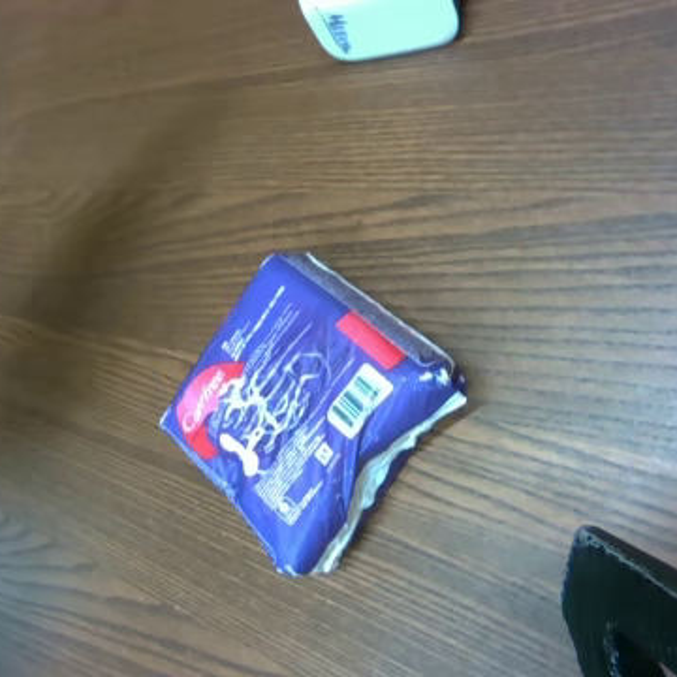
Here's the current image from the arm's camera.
How much does the wrist need to advance for the fingertips to be even with the white barcode at [371, 386]? Give it in cm. Just the number. 18.0
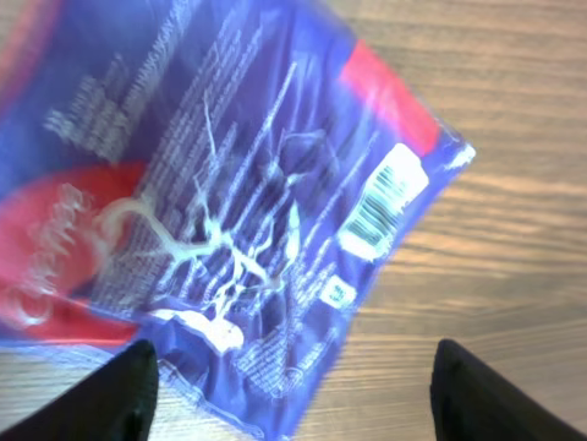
How much does the wrist need to advance for the fingertips to be even with the white barcode at [398, 181]? Give it in cm. Just the number. 9.6
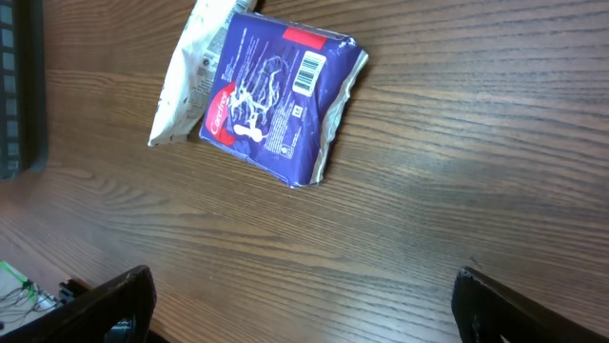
How much does the wrist need to advance for the fingertips to be even with the white barcode at [314, 60]? Give it in cm. Just the number. 18.4
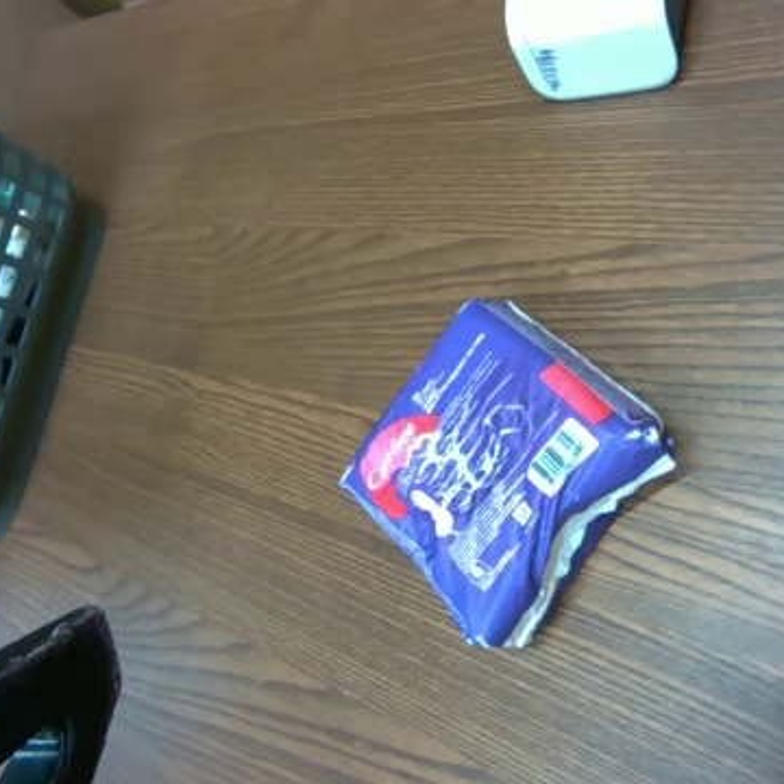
How much does the wrist need to advance for the fingertips to be even with the white barcode at [573, 443]? Give it in cm. Just the number. 20.1
